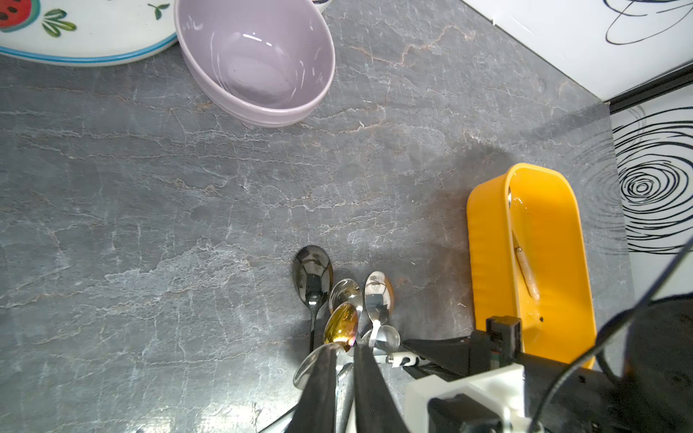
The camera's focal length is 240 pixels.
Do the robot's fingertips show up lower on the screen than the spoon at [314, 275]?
yes

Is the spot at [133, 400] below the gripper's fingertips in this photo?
yes

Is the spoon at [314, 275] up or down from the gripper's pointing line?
down

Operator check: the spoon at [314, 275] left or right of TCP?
left

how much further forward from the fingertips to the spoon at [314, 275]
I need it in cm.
12.1 cm

